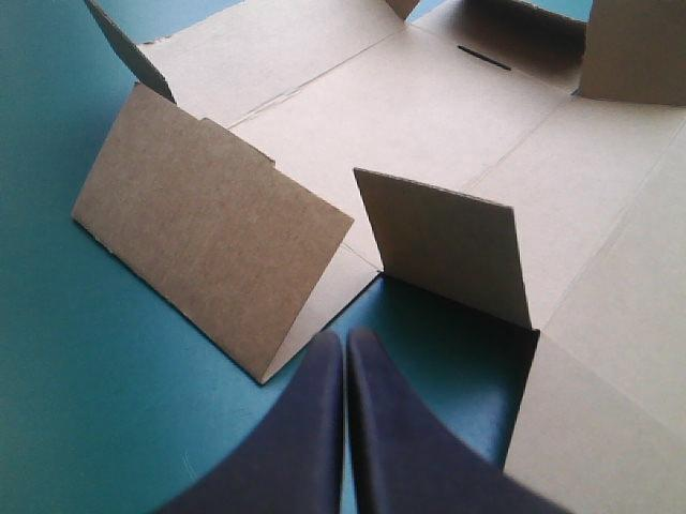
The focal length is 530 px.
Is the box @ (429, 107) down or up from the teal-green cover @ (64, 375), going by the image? up
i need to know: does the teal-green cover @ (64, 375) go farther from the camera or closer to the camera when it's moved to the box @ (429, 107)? farther
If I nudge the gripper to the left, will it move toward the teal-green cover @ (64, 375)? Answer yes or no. Yes.
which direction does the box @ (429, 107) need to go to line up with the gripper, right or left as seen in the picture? left
